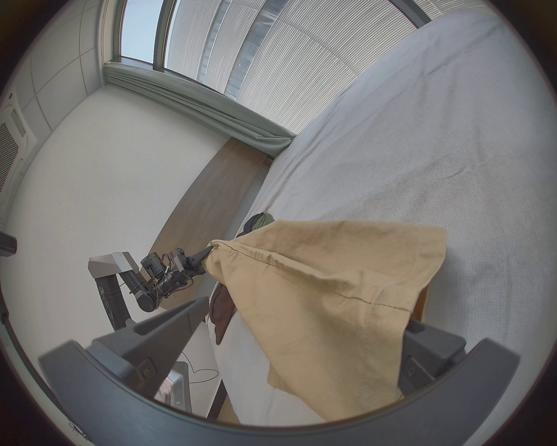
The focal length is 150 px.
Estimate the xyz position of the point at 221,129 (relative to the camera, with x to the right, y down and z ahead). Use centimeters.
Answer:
(-49.4, -82.6, 113.9)

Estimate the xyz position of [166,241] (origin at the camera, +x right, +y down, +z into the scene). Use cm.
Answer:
(-73.2, 11.7, 84.1)

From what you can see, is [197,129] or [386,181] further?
[197,129]

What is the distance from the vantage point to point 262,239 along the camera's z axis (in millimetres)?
237

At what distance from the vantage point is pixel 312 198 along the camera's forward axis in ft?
1.22

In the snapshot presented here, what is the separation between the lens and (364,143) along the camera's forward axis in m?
0.28

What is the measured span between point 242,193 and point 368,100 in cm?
102.3

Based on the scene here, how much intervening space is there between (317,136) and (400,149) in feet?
1.68

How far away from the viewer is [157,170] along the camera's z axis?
939 millimetres

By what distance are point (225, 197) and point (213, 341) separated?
92.6cm

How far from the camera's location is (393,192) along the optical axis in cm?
17.1

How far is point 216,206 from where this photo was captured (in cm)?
105.2

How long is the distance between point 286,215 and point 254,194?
830 millimetres

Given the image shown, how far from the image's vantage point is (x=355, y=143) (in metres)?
0.31

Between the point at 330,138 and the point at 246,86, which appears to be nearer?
the point at 330,138

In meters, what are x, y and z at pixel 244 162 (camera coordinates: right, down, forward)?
(-0.293, -0.543, 1.268)

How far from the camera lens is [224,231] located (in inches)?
40.50

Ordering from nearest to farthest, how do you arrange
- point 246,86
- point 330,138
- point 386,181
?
point 386,181 → point 330,138 → point 246,86

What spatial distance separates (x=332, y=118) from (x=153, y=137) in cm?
142.2

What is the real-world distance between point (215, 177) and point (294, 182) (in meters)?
0.81

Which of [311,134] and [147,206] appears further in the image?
[147,206]

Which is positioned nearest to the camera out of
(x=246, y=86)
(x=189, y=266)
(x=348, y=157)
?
(x=348, y=157)

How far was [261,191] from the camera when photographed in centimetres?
108.6
